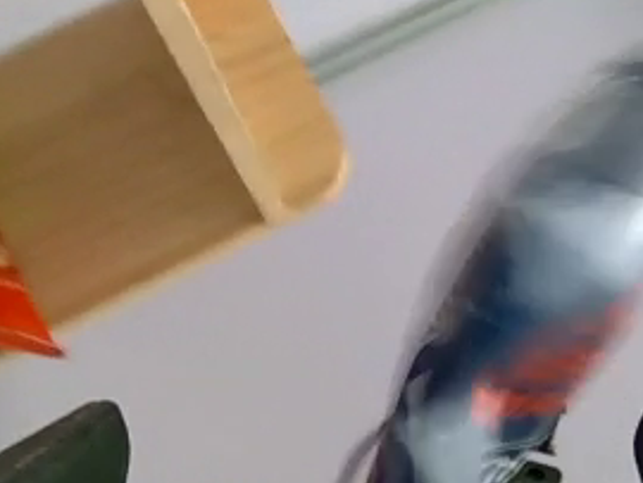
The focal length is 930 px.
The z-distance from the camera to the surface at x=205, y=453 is 96.0 cm.
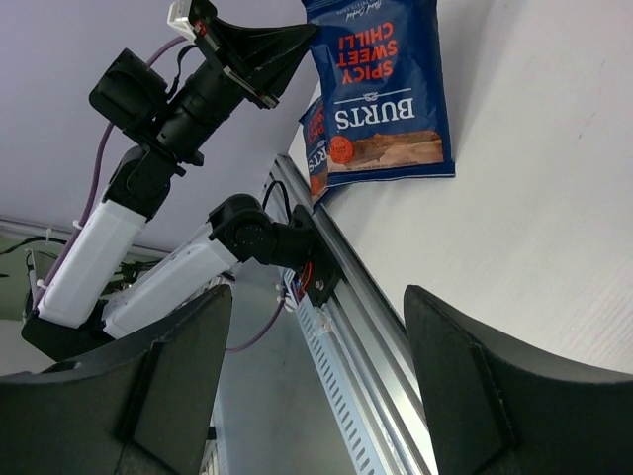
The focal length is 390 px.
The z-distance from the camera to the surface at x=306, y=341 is 54.2 cm.
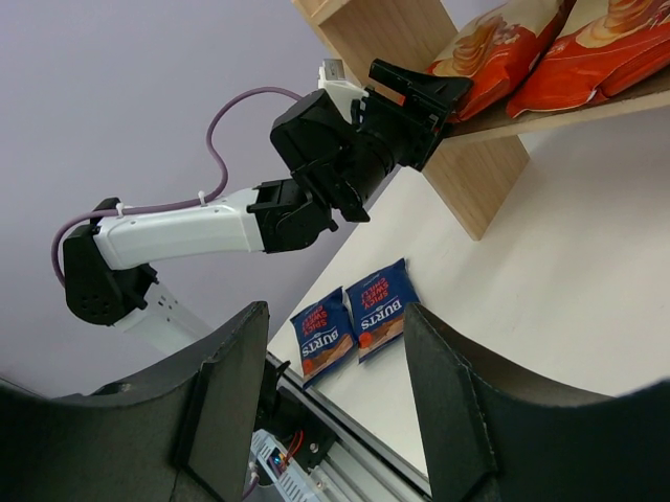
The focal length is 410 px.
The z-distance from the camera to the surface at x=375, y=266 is 85.1 cm.
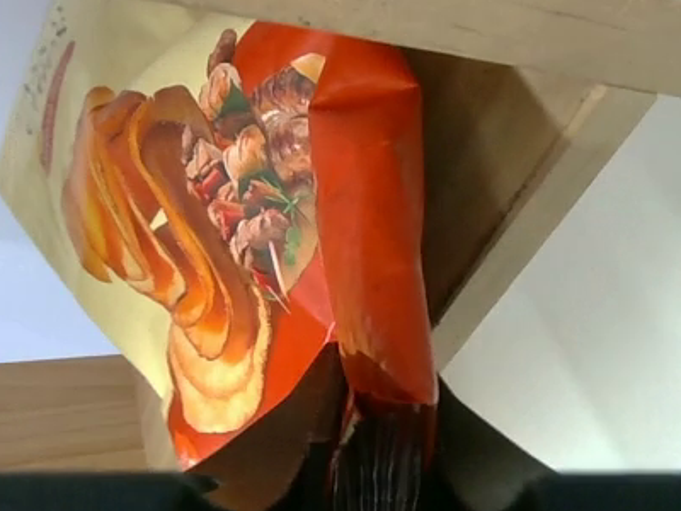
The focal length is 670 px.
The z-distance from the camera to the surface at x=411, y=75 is 11.5 cm.
